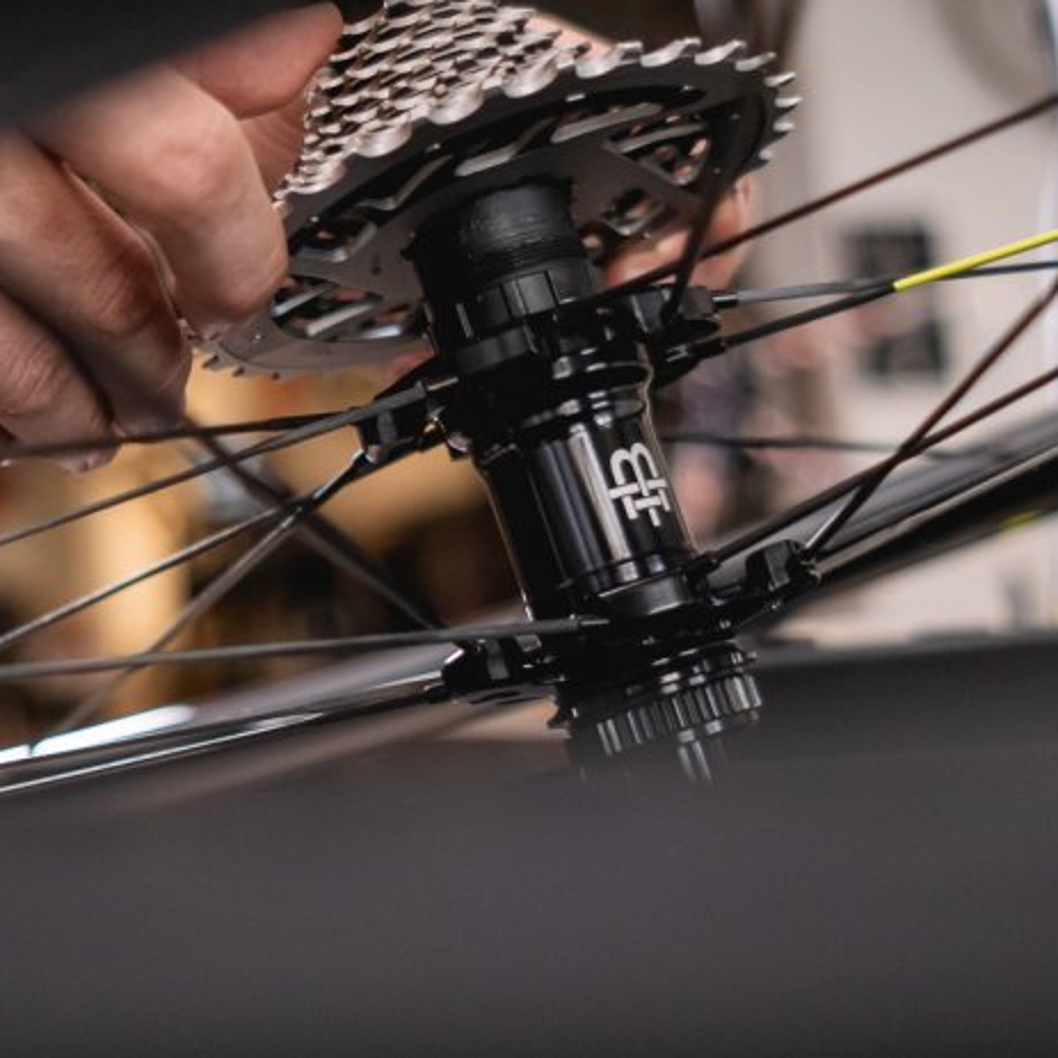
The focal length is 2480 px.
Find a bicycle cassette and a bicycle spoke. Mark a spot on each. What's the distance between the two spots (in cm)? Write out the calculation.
Bicycle cassette: at (478, 138), depth ≈ 47.4 cm
Bicycle spoke: at (215, 588), depth ≈ 59.7 cm
Gap across the image ≈ 11.5 cm
Depth gap = 59.7 - 47.4 = 12.3 cm
Straight-line distance = √(gap across the image² + depth gap²) = √(11.5² + 12.3²) = 16.8 cm
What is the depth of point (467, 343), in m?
0.50
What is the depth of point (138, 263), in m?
0.51
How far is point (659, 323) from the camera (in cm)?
50.8
